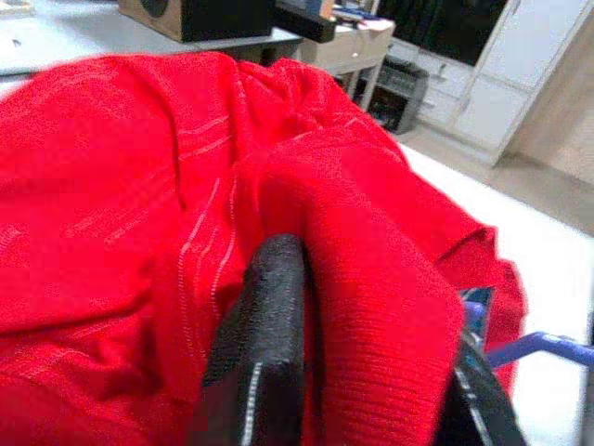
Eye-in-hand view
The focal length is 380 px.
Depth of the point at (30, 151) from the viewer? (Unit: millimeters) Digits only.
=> 143
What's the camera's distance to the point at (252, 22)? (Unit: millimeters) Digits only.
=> 843
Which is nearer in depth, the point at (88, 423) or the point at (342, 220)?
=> point at (342, 220)
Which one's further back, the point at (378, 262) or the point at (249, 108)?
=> point at (249, 108)
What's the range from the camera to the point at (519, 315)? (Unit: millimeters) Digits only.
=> 290
